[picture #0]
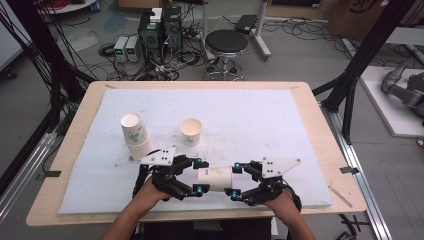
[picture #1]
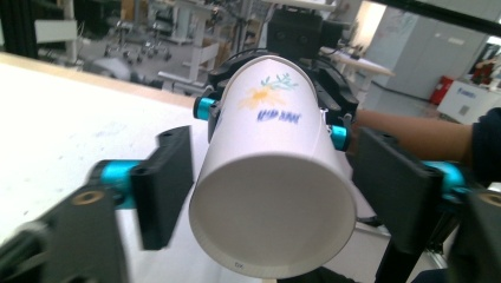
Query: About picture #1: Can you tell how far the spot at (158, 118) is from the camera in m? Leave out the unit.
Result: 0.42
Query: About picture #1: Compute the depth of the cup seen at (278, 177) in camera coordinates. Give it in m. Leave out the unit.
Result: 0.07
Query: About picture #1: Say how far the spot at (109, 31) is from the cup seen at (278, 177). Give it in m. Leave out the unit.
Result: 4.56
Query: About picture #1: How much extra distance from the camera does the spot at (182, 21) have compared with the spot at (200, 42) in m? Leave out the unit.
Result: 2.23
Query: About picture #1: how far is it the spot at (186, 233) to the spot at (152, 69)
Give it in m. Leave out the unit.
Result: 2.99
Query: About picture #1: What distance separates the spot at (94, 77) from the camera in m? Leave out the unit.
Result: 0.53
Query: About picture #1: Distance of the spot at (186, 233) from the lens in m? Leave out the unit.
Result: 0.23
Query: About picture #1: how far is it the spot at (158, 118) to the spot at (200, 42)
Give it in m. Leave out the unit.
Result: 2.32
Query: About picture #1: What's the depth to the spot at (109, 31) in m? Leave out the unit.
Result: 3.77
